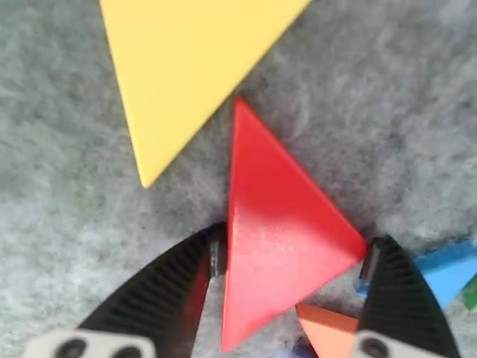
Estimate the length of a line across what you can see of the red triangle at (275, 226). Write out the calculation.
Real size ~ 4.1 cm
Endpoints: (228, 224), (357, 230)
Apparent size = sqrt((357 - 228)**2 + (230 - 224)**2) = 129 px
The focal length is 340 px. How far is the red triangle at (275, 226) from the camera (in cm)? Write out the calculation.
Distance = focal length * real size / apparent size = 340 * 4.1 / 129 = 10.8 cm
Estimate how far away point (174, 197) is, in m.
0.109
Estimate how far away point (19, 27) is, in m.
0.083
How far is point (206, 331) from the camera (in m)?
0.145
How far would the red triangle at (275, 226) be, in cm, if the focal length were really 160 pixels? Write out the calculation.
Distance = focal length * real size / apparent size = 160 * 4.1 / 129 = 5.1 cm
